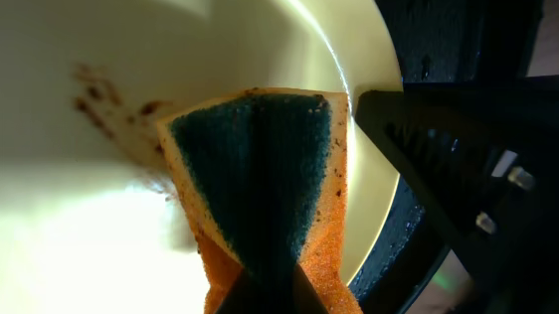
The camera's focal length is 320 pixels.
In terms of distance to the camera, which is greater: the spot at pixel (121, 110) or the spot at pixel (217, 181)?
[A] the spot at pixel (217, 181)
[B] the spot at pixel (121, 110)
[B]
Let me check the distance from the spot at pixel (539, 14) to the spot at pixel (121, 110).
[A] 138.5 centimeters
[B] 75.7 centimeters
[C] 22.6 centimeters
[D] 41.3 centimeters
[C]
Say the depth of the spot at pixel (95, 304).
[A] 6.9 centimeters
[B] 21.8 centimeters
[C] 3.9 centimeters
[D] 12.3 centimeters
[D]
hey which is further back, the spot at pixel (53, 156) or the spot at pixel (539, 14)
[A] the spot at pixel (539, 14)
[B] the spot at pixel (53, 156)
[A]
Is the spot at pixel (141, 169) less than 27 centimeters away from where the picture was taken?
[A] No
[B] Yes
[B]
